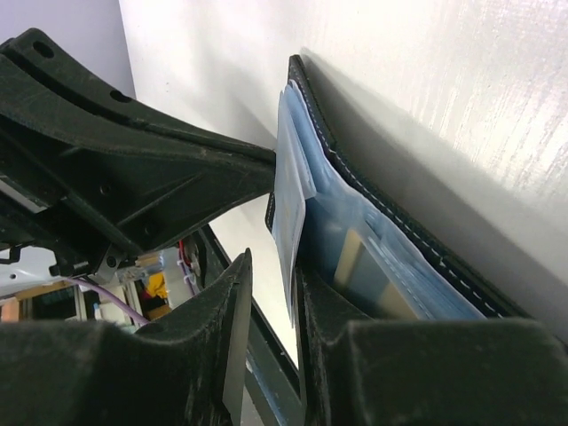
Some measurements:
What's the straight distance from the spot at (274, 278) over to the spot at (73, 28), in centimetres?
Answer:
55.3
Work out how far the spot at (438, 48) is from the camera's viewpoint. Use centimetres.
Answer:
8.7
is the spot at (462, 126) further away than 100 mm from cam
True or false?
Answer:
false
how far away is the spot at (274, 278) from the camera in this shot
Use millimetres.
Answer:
228
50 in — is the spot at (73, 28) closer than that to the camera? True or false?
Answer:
true
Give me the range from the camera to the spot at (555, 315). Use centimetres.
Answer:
7.7
